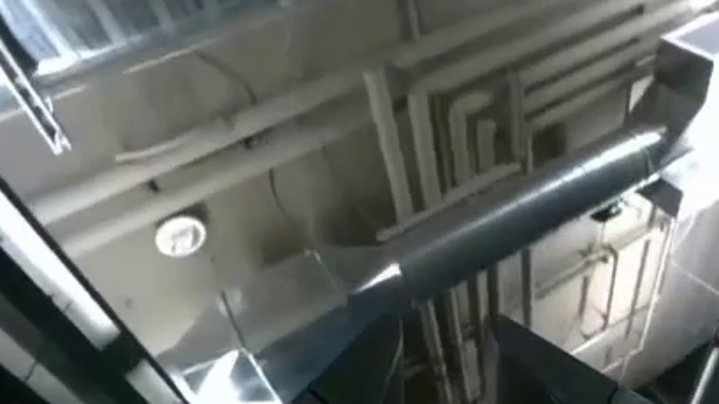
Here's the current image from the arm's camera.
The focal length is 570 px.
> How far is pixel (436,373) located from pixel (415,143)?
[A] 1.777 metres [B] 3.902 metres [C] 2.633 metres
A
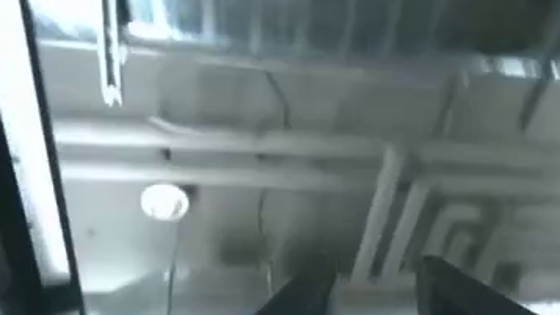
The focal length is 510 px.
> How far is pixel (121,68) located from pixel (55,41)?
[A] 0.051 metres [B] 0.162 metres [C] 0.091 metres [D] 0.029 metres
B
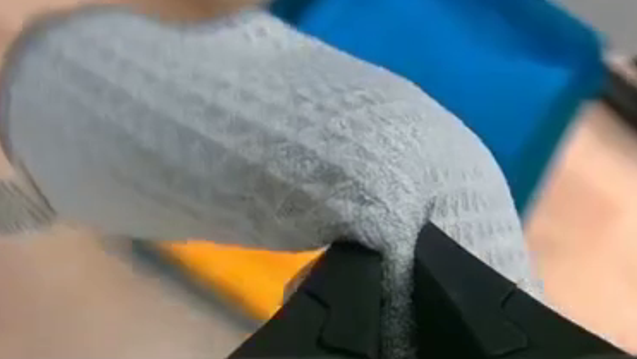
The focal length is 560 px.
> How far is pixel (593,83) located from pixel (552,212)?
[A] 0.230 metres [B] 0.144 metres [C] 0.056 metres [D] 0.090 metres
D
